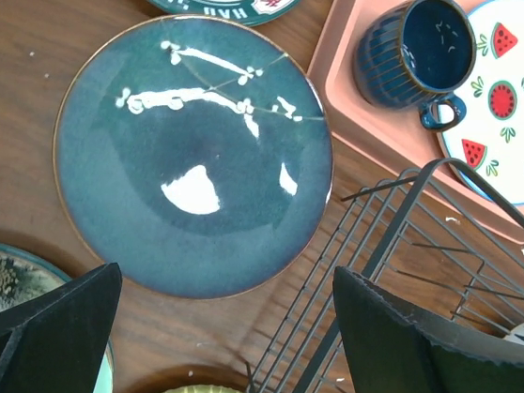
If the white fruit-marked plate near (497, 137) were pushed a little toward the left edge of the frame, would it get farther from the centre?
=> no
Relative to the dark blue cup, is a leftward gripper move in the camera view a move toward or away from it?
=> away from
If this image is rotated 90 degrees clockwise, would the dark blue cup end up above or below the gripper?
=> below
